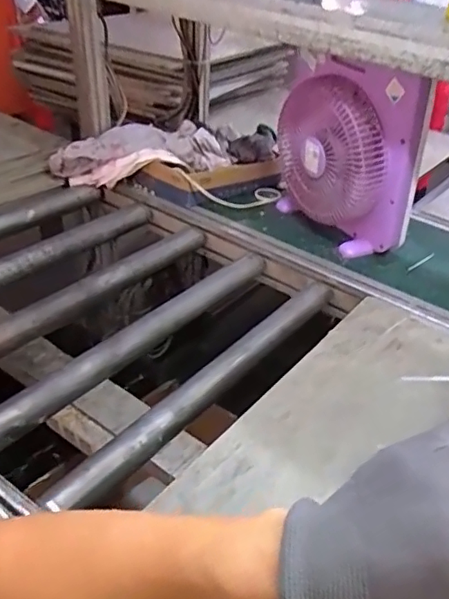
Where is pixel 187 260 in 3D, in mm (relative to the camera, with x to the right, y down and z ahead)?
(-105, -112, 1631)

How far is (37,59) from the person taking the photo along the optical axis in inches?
71.09

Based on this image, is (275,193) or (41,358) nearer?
(41,358)

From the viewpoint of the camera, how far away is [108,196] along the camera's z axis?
4.267ft

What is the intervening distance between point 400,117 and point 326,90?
143 mm

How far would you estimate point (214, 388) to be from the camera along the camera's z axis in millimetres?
766

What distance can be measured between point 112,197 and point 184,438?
0.642 metres

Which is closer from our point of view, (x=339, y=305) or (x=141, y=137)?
(x=339, y=305)

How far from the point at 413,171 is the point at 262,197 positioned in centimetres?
42.4

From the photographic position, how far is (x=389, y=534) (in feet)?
0.692

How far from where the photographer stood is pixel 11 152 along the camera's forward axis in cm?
128.7

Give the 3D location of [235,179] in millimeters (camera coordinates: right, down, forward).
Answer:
(26, -255, 1194)

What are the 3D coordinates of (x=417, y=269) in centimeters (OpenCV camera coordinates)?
(36.9, -5.6, 100.9)

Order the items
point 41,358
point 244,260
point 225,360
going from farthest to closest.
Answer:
point 41,358 → point 244,260 → point 225,360

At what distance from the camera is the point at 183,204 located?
1166 millimetres

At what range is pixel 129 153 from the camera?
1.198 metres

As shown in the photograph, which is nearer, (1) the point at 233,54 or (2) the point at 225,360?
(2) the point at 225,360

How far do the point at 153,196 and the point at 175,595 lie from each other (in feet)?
3.434

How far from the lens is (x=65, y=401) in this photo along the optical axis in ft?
2.453

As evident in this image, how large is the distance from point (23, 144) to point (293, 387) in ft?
3.168

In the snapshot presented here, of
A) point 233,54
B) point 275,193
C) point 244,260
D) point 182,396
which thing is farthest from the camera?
point 233,54

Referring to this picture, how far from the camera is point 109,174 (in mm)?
1228

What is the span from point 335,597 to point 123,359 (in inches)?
24.96
